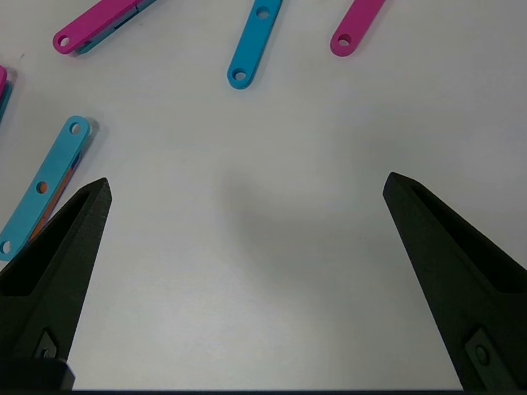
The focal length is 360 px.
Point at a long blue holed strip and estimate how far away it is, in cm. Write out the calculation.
Position in the image: (240, 69)
Opposite edges: (240, 37), (265, 47)
Size in pixels = √((265 - 240)² + (47 - 37)²) = 27 px
Real size ≈ 2.0 cm
Depth = focal length · real size / size in pixels = 360 · 2.0 / 27 = 26.7 cm
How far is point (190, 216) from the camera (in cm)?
24.9
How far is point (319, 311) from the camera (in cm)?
22.5
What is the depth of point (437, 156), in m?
0.23
